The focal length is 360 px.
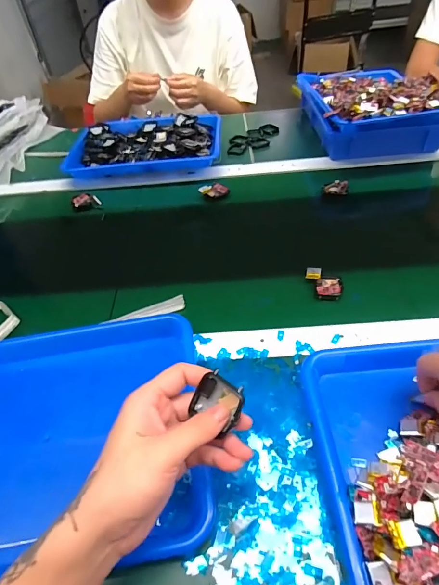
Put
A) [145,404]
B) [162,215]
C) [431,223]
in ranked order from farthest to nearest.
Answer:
[431,223]
[162,215]
[145,404]

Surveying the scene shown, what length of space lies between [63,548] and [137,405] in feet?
0.298

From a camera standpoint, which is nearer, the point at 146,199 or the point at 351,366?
the point at 351,366

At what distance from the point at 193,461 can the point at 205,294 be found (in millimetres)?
278

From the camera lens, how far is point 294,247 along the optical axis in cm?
72.6

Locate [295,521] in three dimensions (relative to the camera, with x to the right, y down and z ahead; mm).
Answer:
(67, 203, 318)

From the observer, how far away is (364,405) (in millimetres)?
382

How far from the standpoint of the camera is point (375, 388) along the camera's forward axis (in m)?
0.389

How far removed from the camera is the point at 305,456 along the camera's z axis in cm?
35.5

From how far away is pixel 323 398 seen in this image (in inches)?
15.19

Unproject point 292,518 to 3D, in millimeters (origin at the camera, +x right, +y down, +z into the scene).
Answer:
(65, 201, 319)

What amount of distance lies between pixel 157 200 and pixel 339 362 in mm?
467

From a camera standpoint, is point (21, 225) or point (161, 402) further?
point (21, 225)

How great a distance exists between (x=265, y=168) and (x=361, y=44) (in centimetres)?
207.3

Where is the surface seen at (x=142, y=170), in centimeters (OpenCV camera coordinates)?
(-15.9, -25.2, 73.7)

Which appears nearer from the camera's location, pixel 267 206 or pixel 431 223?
pixel 267 206

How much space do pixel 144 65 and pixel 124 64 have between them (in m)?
0.053

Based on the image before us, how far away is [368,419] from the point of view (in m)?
0.371

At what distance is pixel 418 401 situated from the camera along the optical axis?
1.223 ft

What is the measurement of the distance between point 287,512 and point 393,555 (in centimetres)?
8.7

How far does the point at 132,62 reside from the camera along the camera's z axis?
0.974 metres

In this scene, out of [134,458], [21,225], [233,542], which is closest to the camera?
[134,458]

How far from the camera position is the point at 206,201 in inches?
27.59
